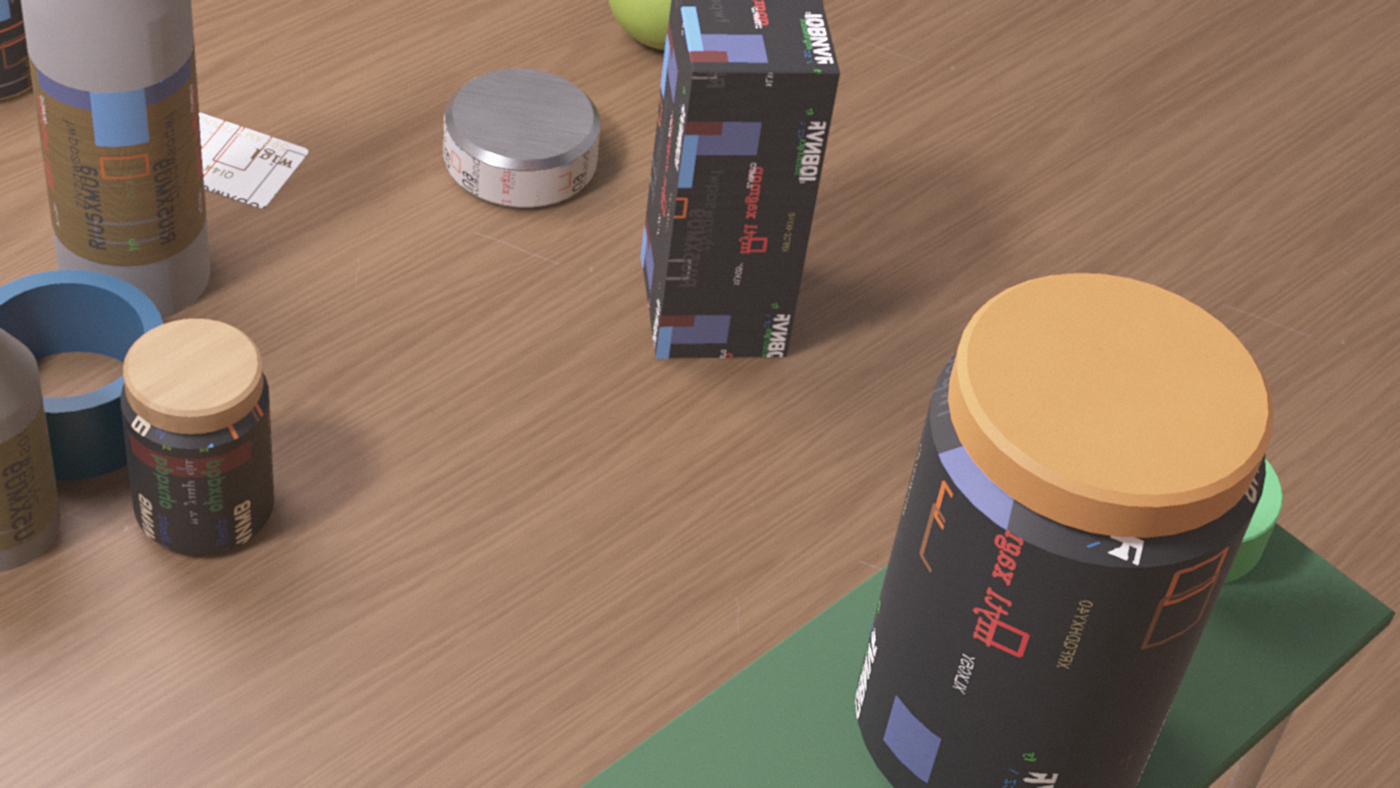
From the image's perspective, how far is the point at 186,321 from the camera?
40.29 inches

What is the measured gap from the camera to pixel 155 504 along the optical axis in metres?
1.03

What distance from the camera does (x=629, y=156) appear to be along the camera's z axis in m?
1.28

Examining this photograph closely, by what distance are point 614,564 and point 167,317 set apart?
0.890 feet

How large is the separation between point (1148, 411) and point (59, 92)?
0.67m

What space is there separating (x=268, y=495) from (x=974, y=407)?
58.6cm

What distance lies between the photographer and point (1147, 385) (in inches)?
21.52

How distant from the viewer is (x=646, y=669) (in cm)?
104.0

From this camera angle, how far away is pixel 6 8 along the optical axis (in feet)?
3.99

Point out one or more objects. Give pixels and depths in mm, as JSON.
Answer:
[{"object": "can", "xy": [521, 138], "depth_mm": 1230}]

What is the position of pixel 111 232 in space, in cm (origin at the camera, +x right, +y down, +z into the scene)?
(-28.6, -7.8, 110.8)

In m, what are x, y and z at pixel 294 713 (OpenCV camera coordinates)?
(-0.178, 0.140, 1.004)

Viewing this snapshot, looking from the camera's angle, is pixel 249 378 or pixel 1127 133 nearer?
pixel 249 378

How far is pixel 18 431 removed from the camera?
3.237 feet

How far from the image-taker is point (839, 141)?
4.301 feet

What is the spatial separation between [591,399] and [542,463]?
51 mm

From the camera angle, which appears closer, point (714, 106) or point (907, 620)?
point (907, 620)

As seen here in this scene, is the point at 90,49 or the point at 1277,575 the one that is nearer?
the point at 1277,575
